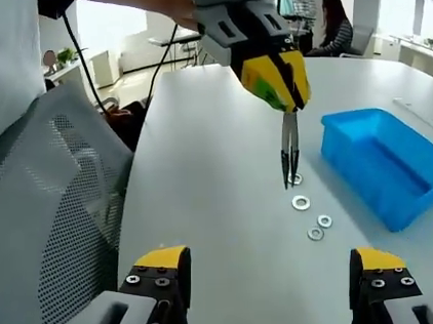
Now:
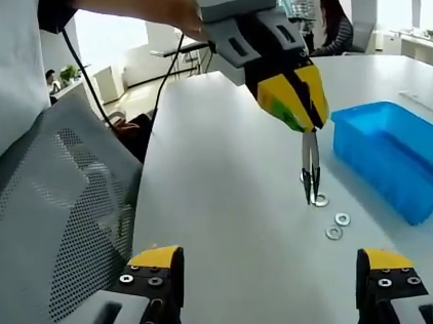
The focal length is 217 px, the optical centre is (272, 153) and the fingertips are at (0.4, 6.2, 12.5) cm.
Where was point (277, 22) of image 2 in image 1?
[265, 11]
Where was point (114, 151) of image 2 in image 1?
[106, 138]
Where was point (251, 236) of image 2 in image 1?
[235, 232]
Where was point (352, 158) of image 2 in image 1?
[339, 163]
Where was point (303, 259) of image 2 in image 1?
[284, 258]
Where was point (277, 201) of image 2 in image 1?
[261, 199]
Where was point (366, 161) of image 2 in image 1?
[353, 167]
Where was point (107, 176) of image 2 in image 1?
[96, 161]
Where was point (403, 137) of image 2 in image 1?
[392, 146]
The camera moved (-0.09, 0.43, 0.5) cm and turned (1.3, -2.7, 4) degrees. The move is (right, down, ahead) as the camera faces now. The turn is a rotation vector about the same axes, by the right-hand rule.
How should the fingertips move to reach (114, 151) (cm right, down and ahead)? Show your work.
Same point in image 1: (106, 138)
Lens distortion: too large to triangulate
Depth by eye ≈ 24.8 cm
Right of the camera ≈ -22.3 cm
Down from the camera ≈ -0.3 cm
From the fingertips = (right, down, depth) - fingertips = (-22.3, -0.3, 24.8) - (0.4, 6.2, 12.5) = (-22.7, -6.5, 12.3) cm
If I closed now, would that point be between the fingertips? no
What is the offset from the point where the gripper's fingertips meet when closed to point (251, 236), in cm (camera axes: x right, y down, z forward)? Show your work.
Same point in image 1: (235, 232)
Lens distortion: small
Without the rotation = (235, 232) rotated by (-1.3, 2.7, -4) degrees = (251, 239)
Shift in y = 239 - 236 = 3 px, too small to triangulate
Depth by eye ≈ 18.7 cm
Right of the camera ≈ -1.9 cm
Down from the camera ≈ 7.6 cm
From the fingertips = (right, down, depth) - fingertips = (-1.9, 7.6, 18.7) - (0.4, 6.2, 12.5) = (-2.3, 1.4, 6.2) cm
If I closed now, would that point be between the fingertips? no
